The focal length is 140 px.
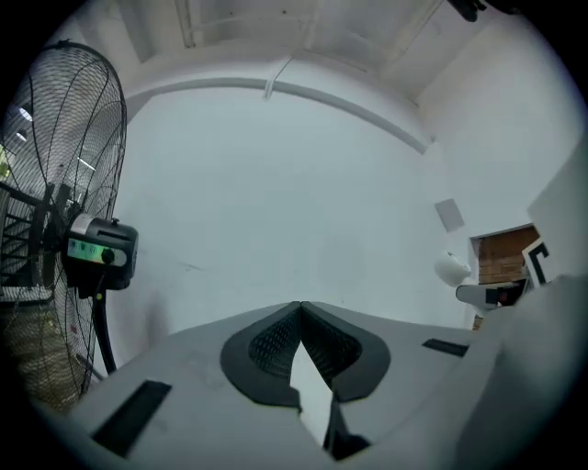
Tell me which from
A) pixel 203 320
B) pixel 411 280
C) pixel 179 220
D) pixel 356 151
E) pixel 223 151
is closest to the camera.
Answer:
pixel 203 320

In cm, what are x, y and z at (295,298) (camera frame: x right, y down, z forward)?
(-0.3, 20.7, 43.8)

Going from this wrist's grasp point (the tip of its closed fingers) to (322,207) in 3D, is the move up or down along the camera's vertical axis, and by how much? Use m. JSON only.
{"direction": "up", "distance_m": 0.166}

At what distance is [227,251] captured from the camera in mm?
424

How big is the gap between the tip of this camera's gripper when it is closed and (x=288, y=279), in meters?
0.349

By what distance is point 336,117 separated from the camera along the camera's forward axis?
63.8 centimetres

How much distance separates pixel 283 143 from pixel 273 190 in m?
0.242

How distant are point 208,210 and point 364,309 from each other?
687 millimetres

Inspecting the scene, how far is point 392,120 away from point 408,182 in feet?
1.503

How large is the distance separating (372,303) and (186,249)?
717 millimetres

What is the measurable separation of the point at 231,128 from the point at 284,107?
31.2 cm

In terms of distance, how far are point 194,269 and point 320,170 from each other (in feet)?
1.978

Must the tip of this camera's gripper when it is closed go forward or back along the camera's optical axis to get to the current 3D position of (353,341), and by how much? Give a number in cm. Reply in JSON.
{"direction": "back", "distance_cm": 5.2}

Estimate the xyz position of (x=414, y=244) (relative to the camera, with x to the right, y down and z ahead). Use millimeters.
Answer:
(604, 41, 582)

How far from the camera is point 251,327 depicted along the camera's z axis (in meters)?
0.068

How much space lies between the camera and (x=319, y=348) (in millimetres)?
81

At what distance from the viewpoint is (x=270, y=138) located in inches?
20.88

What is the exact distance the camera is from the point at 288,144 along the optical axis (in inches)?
21.28

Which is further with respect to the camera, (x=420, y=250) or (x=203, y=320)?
(x=420, y=250)

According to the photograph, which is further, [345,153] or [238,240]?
[345,153]

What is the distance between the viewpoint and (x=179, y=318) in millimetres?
349

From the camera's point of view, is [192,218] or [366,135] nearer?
[192,218]

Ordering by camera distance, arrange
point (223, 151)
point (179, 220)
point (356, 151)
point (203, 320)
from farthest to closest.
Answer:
point (356, 151)
point (223, 151)
point (179, 220)
point (203, 320)

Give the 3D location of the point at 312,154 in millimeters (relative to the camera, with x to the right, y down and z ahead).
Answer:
(72, -359, 553)

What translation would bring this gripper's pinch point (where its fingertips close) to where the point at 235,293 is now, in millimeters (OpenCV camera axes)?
(-202, 129, 296)

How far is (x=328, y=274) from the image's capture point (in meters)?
0.473

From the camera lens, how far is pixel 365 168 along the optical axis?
59.8 cm
